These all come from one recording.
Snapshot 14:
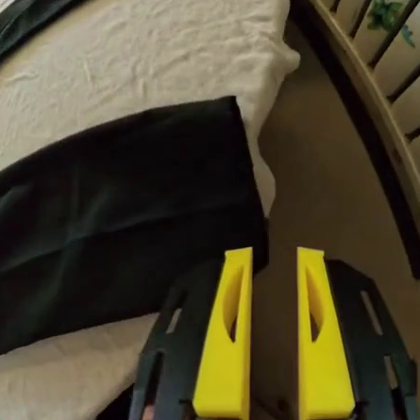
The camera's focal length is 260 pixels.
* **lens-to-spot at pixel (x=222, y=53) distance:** 26.7 centimeters
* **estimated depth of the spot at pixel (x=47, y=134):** 29.9 centimeters
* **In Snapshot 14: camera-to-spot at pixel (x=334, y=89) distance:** 105.9 centimeters
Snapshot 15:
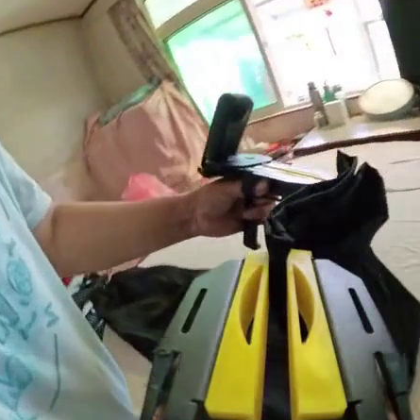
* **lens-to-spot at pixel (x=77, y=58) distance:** 264.8 centimeters
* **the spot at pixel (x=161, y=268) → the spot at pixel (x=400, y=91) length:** 155.4 centimeters
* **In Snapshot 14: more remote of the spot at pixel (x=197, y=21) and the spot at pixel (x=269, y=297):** the spot at pixel (x=269, y=297)
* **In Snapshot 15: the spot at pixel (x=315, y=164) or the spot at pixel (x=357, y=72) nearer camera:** the spot at pixel (x=315, y=164)
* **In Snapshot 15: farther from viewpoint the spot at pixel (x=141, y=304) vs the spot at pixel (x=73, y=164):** the spot at pixel (x=73, y=164)
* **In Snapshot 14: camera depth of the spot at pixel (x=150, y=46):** 28.5 centimeters
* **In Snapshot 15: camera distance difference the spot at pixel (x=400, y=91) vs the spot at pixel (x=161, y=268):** 50.0 centimeters
